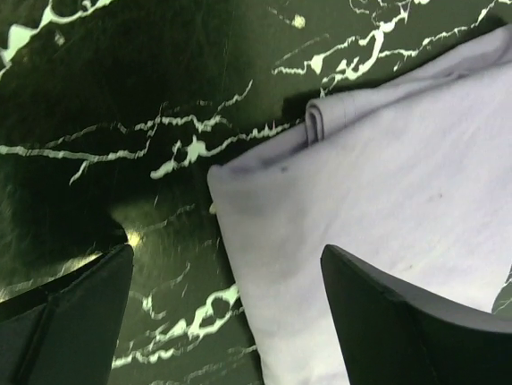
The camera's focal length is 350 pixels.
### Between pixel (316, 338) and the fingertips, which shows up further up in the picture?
the fingertips

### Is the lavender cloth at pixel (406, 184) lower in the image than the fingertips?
no

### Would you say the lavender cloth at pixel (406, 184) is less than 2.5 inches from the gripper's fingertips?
no

